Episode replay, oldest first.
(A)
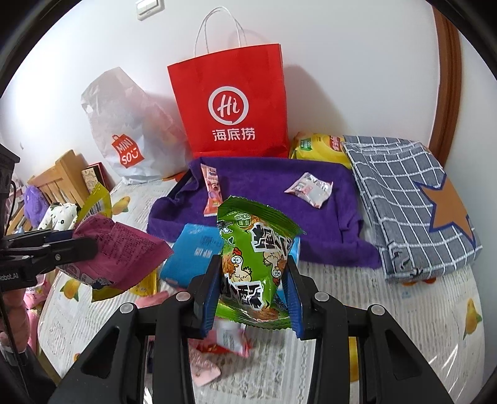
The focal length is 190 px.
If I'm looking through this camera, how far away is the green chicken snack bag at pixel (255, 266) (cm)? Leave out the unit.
9
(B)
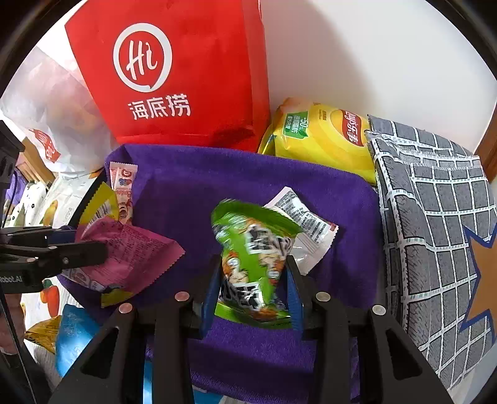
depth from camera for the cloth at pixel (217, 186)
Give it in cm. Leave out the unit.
21
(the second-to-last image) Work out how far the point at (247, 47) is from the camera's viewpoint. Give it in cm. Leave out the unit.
24
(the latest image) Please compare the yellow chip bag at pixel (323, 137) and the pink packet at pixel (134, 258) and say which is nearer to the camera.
pink packet
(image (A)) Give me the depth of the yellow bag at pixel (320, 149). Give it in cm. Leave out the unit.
39
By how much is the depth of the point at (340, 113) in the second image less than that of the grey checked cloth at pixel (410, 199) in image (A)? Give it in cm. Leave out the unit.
7
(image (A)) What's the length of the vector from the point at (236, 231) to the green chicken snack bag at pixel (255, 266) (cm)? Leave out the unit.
2
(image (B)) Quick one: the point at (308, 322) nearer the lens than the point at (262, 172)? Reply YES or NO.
YES
